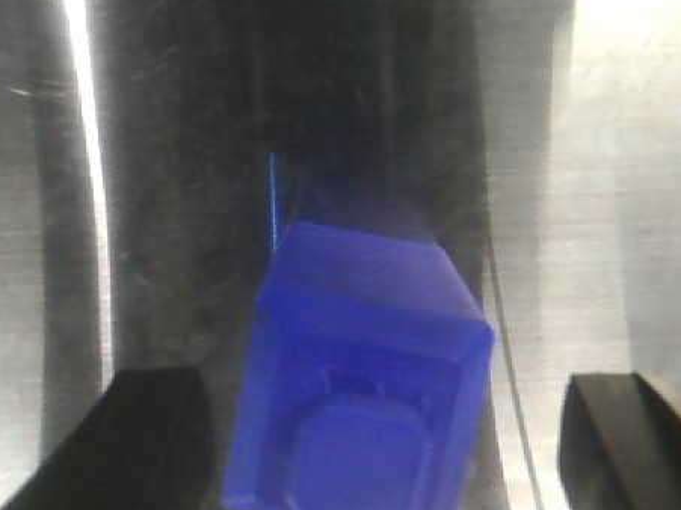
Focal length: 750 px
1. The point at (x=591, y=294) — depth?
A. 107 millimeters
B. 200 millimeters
B.
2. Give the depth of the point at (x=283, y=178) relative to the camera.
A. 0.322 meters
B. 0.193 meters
B.
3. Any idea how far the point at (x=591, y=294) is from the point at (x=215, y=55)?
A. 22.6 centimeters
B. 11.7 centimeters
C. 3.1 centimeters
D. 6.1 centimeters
B.
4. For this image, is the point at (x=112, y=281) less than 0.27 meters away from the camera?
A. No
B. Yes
B.
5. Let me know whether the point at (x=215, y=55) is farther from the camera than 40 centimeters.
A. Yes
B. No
B.
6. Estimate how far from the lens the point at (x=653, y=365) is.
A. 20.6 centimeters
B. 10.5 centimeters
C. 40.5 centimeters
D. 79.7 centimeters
A.
